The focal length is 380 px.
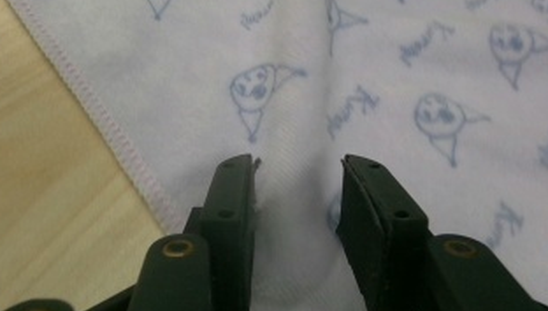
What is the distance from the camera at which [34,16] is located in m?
0.127

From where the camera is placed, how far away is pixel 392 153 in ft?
0.450

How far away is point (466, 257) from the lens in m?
0.067

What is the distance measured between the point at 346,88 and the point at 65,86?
0.098m

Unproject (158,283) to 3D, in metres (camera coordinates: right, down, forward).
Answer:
(-0.018, 0.020, 0.058)

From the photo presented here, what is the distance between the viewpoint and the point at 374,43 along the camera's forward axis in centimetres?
16.9

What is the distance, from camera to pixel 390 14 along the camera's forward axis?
179 millimetres

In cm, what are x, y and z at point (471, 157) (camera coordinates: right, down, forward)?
(7.4, 0.1, 14.5)

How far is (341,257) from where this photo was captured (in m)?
0.102

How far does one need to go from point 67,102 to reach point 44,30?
3.2 cm

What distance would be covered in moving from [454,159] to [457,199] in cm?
1.8

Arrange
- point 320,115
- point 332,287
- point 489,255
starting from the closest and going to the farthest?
point 489,255 < point 332,287 < point 320,115

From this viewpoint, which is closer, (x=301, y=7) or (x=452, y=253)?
(x=452, y=253)

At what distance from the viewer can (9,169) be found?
0.110m

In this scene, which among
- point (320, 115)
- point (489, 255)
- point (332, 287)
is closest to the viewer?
point (489, 255)

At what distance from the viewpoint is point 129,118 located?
11.2cm

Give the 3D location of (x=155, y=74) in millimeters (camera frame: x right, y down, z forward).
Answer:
(-40, -27, 128)

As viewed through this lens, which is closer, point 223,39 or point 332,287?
point 332,287

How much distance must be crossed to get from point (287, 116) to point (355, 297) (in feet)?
0.193

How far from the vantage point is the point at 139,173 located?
0.101 metres

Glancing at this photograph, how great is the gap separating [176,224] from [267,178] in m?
0.030

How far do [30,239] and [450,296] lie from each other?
104mm
